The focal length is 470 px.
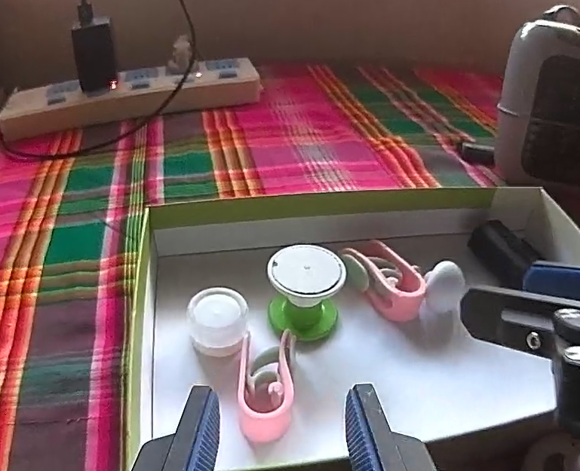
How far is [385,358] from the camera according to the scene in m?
0.20

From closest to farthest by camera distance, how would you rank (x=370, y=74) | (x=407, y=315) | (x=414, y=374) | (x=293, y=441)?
(x=293, y=441) < (x=414, y=374) < (x=407, y=315) < (x=370, y=74)

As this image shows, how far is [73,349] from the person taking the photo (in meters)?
0.20

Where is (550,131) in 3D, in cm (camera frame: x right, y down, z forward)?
(18.8, -7.9, 29.4)

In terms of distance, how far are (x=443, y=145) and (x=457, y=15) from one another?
28.8 centimetres

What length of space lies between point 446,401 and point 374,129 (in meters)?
0.27

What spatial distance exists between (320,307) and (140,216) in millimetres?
135

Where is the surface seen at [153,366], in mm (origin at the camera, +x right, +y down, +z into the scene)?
(-60, 57, 192)

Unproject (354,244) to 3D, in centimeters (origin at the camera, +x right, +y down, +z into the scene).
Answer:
(3.7, 0.5, 26.3)

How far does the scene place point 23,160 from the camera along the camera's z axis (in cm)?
34.7

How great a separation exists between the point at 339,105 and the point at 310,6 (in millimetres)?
178

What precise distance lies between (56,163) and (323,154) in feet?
0.70

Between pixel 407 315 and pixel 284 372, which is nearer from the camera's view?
pixel 284 372

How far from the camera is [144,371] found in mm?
173

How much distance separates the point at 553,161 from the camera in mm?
305

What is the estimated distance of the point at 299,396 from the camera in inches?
7.30

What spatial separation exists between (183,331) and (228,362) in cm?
2.8

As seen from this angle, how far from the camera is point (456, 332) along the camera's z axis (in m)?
0.22

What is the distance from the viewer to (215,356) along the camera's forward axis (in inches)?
7.81

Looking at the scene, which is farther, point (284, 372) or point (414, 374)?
point (414, 374)

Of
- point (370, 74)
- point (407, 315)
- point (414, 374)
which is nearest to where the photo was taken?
point (414, 374)

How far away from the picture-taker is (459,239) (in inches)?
10.71

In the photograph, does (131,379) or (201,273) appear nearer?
(131,379)
